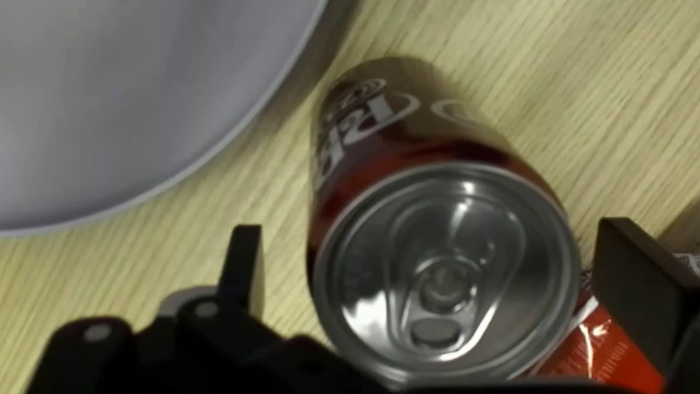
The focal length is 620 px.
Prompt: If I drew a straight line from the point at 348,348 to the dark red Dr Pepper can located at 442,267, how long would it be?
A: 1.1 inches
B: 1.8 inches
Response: A

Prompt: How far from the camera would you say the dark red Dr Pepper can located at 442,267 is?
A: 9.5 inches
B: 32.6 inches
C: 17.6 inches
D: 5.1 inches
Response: D

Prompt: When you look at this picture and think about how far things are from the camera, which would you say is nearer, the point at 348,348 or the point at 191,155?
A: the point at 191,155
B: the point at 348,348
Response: B

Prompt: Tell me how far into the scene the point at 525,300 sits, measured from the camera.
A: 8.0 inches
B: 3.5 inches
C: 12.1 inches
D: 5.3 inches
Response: D

